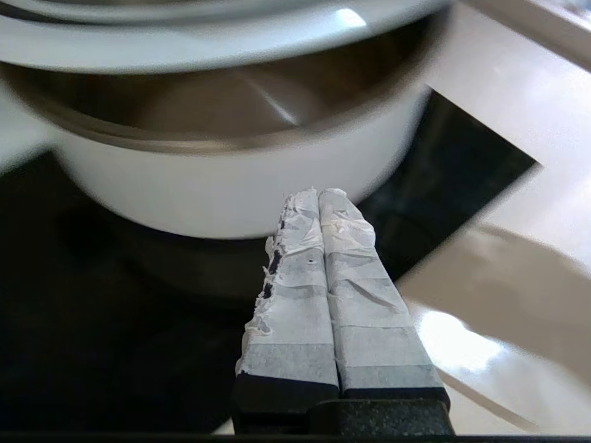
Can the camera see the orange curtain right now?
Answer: nope
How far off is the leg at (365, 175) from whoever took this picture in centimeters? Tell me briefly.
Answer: The camera can't see the leg from here.
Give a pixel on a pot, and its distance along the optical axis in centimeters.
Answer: (210, 191), 25.5 centimetres
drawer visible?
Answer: nope
